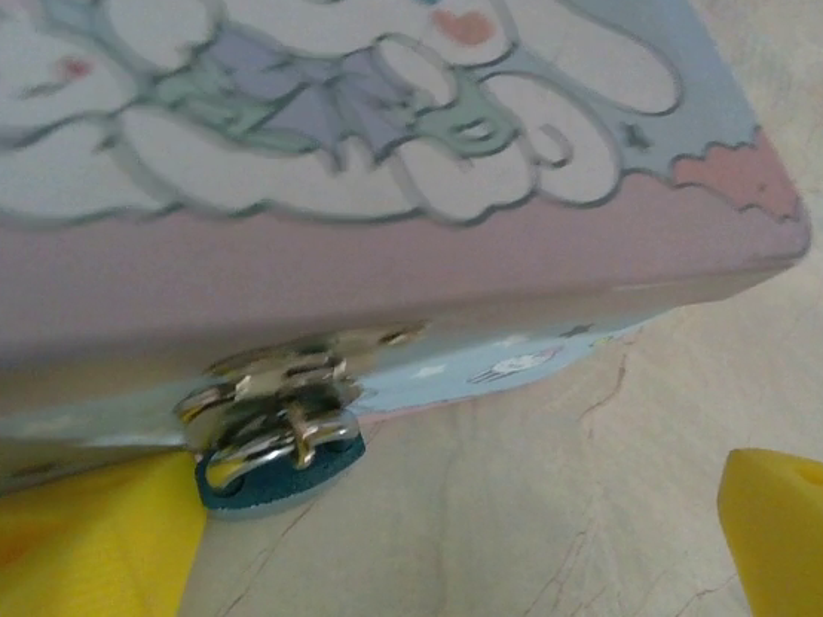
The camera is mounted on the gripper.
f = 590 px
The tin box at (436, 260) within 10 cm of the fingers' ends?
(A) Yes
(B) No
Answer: (A)
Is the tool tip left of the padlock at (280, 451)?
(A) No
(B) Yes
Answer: (A)
